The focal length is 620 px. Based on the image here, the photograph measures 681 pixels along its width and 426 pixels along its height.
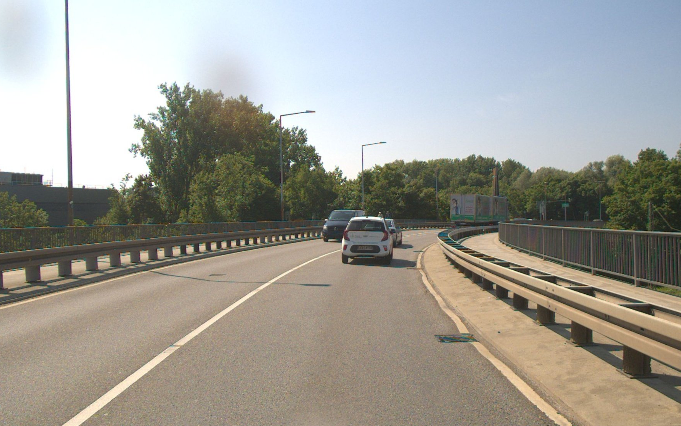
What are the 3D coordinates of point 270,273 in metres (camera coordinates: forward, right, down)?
(16.05, -1.82, 1.49)

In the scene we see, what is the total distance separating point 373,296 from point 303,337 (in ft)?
13.6

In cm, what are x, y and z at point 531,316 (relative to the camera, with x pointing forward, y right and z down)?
(862, 265, 137)

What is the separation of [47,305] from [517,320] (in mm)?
7451

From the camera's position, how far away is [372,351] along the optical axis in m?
7.04

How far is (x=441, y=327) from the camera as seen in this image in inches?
342

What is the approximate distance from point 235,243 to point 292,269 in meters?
13.5

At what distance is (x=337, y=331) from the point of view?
27.1ft

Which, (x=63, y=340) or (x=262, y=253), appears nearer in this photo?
(x=63, y=340)

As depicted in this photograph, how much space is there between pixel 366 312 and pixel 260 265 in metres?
9.12

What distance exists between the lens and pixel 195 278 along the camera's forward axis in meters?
14.8

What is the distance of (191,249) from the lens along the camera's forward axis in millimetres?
25396

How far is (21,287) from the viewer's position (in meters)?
12.0

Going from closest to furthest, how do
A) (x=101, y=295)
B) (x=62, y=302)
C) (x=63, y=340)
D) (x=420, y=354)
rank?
(x=420, y=354)
(x=63, y=340)
(x=62, y=302)
(x=101, y=295)

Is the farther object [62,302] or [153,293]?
[153,293]

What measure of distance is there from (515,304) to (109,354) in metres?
6.02

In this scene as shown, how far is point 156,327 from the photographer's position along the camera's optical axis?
8.41m

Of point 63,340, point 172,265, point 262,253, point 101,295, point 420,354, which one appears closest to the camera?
point 420,354

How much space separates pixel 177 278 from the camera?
14.7 metres

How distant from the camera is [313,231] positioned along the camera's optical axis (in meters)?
43.0

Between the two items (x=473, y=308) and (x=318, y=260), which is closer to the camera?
(x=473, y=308)

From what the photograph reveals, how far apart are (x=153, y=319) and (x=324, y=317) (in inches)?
97.5

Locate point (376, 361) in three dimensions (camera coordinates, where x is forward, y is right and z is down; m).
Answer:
(6.57, 0.38, 1.49)
